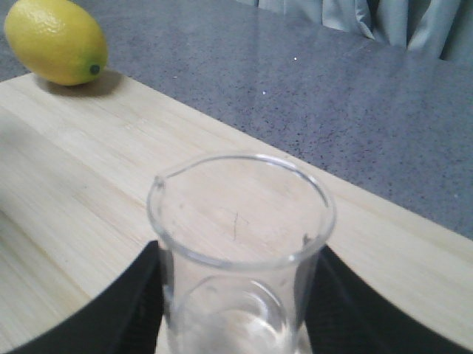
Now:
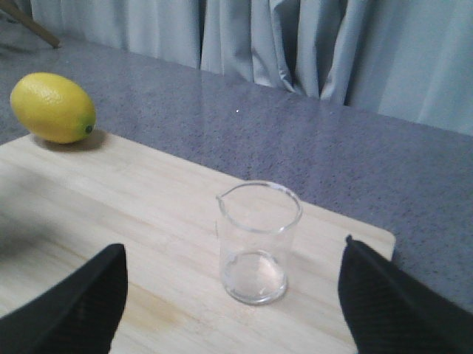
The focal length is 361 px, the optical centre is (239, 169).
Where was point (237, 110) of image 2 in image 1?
[295, 58]
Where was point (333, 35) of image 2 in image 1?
out of view
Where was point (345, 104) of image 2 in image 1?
[442, 58]
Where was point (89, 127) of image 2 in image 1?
[95, 66]
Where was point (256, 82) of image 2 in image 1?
[325, 24]
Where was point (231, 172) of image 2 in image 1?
[275, 139]
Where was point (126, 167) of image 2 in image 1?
[135, 122]
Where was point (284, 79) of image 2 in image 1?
[362, 21]
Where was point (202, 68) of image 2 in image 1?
[260, 5]
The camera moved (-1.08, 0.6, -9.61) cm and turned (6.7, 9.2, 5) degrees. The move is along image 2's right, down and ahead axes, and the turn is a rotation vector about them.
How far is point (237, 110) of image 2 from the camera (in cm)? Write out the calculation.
Match in image 1: (295, 58)
Lens distortion: small
Without the rotation = (295, 58) rotated by (-6.7, -9.2, -5) degrees = (228, 102)
Parallax in x = 228 - 237 = -9 px, too small to triangulate
Depth by eye ≈ 53.5 cm
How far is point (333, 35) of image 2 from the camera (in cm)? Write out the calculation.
Match in image 1: out of view, so can't triangulate
Depth by eye ≈ 56.0 cm
